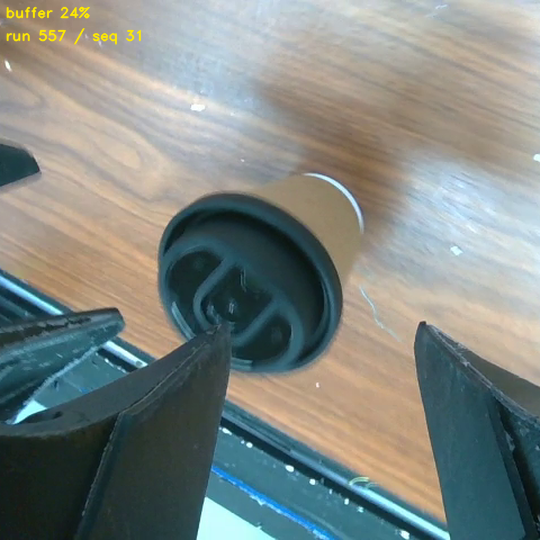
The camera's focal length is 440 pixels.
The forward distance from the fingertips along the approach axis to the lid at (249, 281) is 2.7 centimeters.
